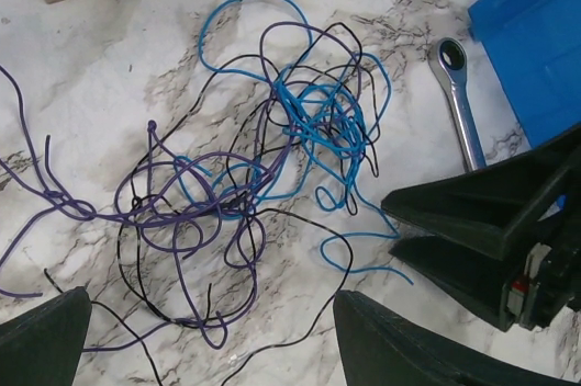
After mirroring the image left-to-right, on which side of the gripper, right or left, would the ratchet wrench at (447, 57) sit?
left
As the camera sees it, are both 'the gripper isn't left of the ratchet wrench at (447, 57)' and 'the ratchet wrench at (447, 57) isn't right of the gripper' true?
no
